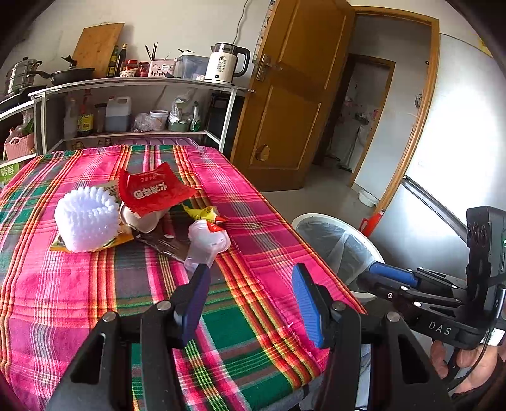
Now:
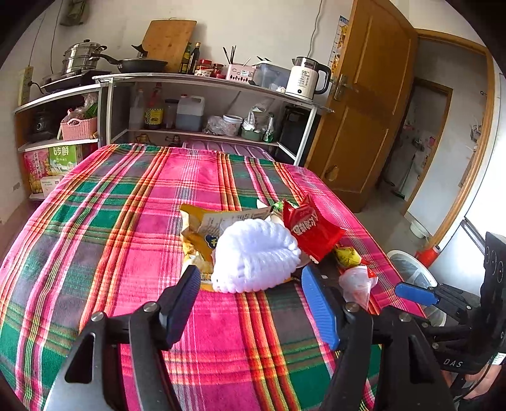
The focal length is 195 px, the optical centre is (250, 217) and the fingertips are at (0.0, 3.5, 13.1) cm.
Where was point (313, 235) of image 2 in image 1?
[157, 197]
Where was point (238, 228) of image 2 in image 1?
[69, 196]
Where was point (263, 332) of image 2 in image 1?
[104, 287]
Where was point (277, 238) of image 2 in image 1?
[96, 198]
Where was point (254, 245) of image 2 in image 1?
[82, 208]
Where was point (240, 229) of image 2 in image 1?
[70, 196]
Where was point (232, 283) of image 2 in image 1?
[70, 242]
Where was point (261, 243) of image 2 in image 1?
[87, 205]
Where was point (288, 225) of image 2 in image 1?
[126, 191]
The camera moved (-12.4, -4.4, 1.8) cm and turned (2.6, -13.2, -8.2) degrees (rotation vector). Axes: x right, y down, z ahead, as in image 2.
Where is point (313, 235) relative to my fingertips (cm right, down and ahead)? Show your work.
Match in image 1: (157, 197)
Lens distortion: too large to triangulate
Depth by eye ≈ 20.8 cm
Right of the camera ≈ 7.0 cm
Down from the camera ≈ 1.9 cm
Offset = (right, down, depth) - fingertips = (7.0, 1.9, 20.8) - (0.0, 3.5, 13.1) = (7.0, -1.6, 7.7) cm
Would the fingertips close on that exact spot? no
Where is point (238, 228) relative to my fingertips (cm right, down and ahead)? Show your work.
Match in image 1: (69, 196)
Lens distortion: too large to triangulate
Depth by eye ≈ 14.4 cm
Right of the camera = (x - centre x) * depth / focal length = (238 - 250) * 14.4 / 195 = -0.9 cm
Down from the camera = (y - centre y) * depth / focal length = (228 - 217) * 14.4 / 195 = 0.8 cm
Offset = (right, down, depth) - fingertips = (-0.9, 0.8, 14.4) - (0.0, 3.5, 13.1) = (-0.9, -2.7, 1.3) cm
Would the fingertips close on that exact spot? no
